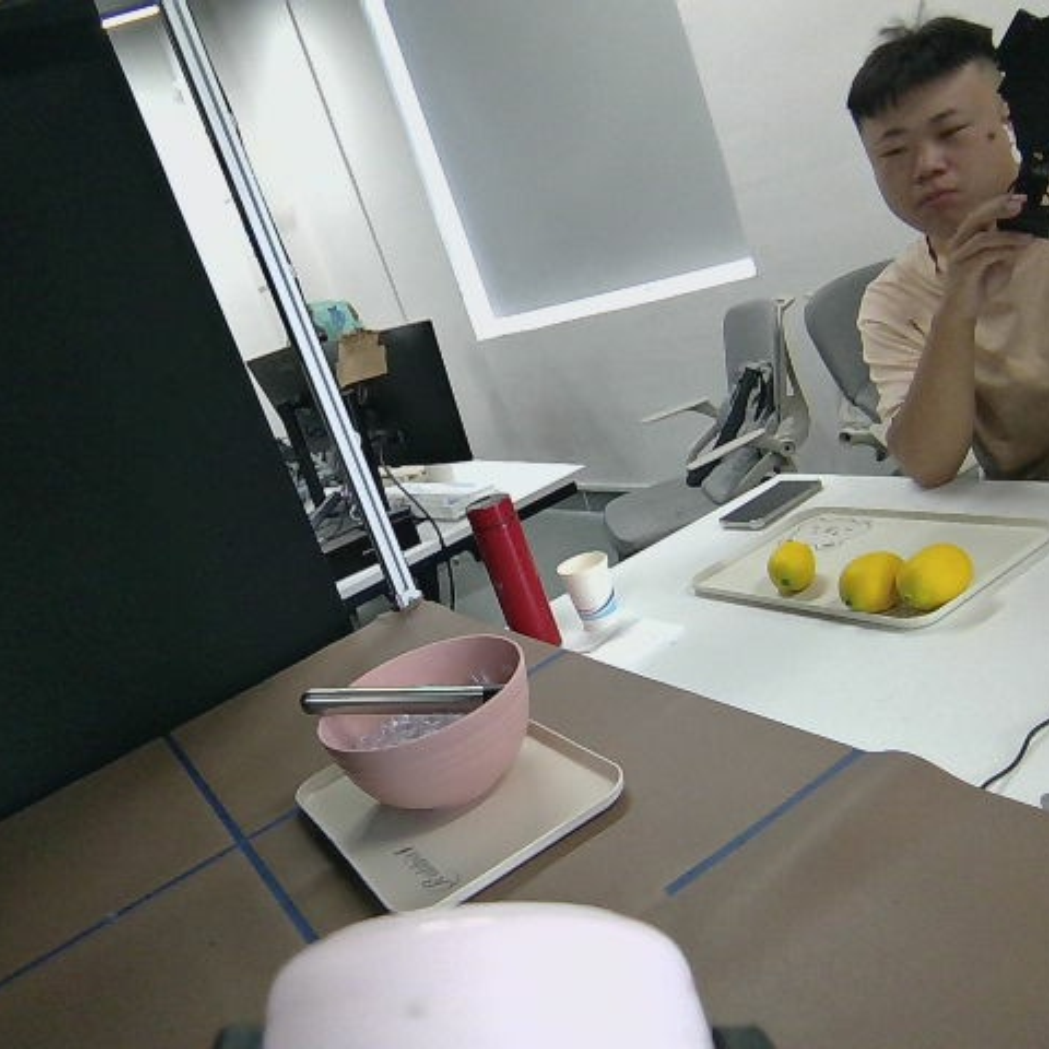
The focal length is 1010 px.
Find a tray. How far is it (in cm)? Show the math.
Pixel: (425, 862)
Edges: (338, 846), (622, 784)
Size in pixels = √((622 - 338)² + (846 - 784)²) = 291 px
Physical size ≈ 25.4 cm
Distance from the camera = focal length · physical size / size in pixels = 1010 · 25.4 / 291 = 88.2 cm
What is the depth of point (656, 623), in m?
1.334
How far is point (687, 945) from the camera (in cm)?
63.0
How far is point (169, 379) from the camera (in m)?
1.353
